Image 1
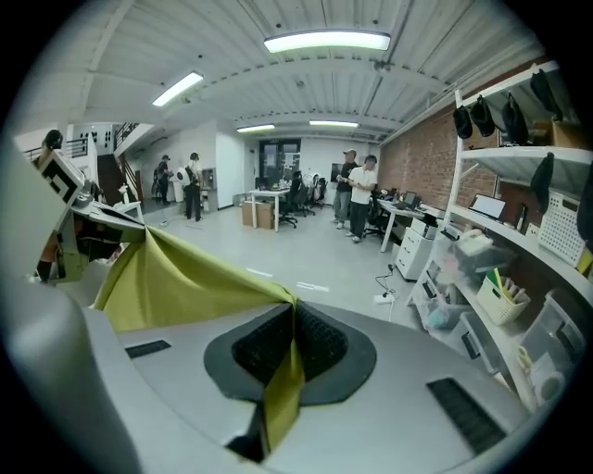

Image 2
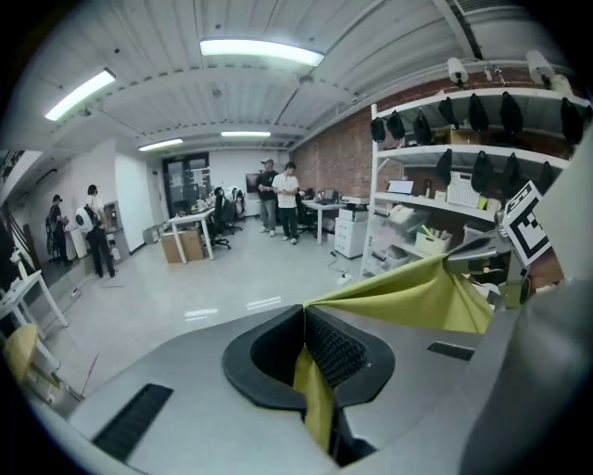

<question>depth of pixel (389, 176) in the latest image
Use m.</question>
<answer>About 1.74 meters.</answer>
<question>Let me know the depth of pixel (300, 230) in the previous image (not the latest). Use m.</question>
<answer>About 2.82 meters.</answer>
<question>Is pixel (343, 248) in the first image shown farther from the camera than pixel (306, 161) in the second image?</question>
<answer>No.</answer>
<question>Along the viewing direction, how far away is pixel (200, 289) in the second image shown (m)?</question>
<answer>About 1.38 meters.</answer>
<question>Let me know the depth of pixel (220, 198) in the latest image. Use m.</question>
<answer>About 2.19 meters.</answer>
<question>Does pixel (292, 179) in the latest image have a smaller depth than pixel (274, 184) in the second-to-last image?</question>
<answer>Yes.</answer>
